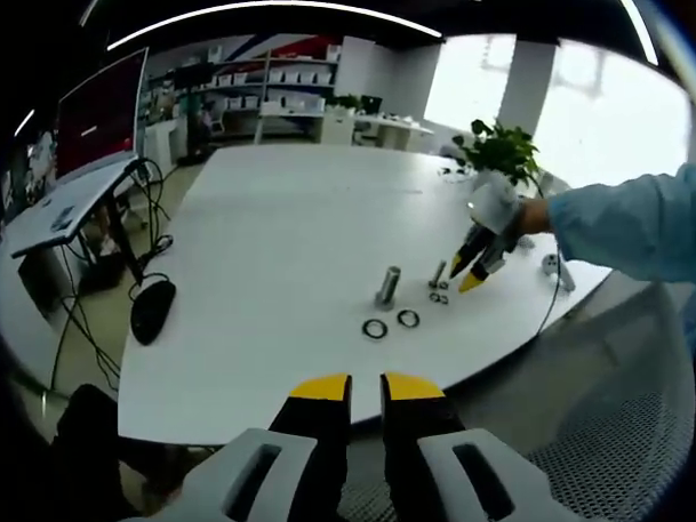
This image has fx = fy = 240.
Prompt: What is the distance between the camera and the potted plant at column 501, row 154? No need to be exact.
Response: 811 millimeters

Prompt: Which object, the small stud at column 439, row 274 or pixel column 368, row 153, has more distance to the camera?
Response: pixel column 368, row 153

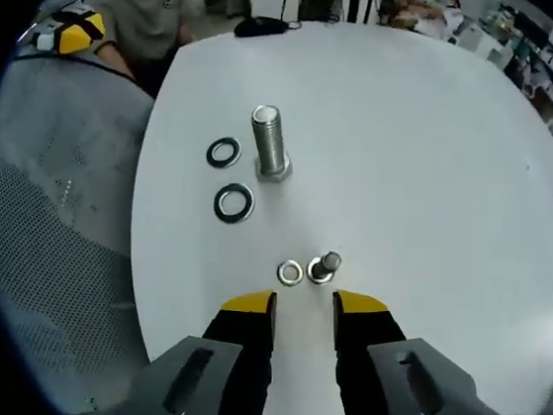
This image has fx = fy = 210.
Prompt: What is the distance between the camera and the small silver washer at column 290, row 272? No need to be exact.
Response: 151 millimeters

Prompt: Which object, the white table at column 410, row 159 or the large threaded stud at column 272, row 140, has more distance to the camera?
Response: the white table

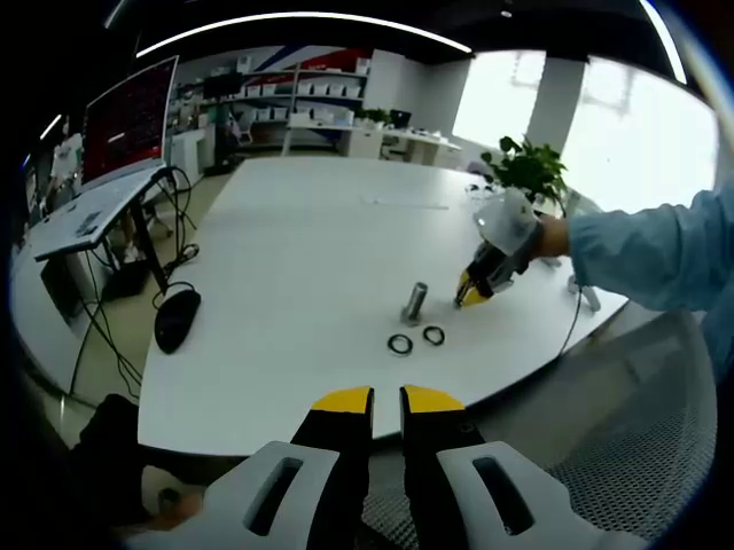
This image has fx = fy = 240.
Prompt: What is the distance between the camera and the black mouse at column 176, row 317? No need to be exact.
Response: 258 millimeters

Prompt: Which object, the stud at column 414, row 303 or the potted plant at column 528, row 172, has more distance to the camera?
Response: the potted plant

